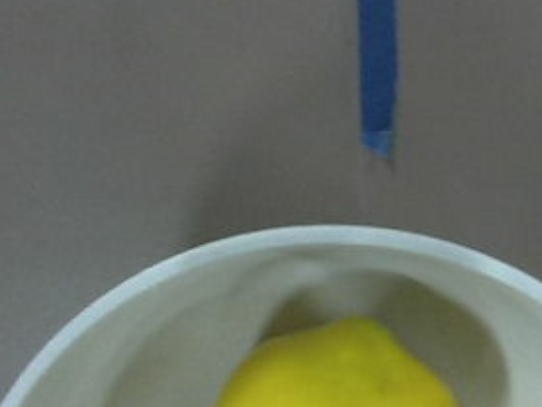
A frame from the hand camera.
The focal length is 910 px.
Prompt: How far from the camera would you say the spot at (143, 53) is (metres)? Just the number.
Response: 0.241

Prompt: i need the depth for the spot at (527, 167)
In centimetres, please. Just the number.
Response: 23.0

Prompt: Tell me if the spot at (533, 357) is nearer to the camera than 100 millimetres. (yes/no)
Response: no

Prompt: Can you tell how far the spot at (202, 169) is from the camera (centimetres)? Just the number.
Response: 24.2

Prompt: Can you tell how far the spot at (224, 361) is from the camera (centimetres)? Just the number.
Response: 24.3

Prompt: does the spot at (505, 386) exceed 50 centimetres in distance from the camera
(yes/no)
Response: no

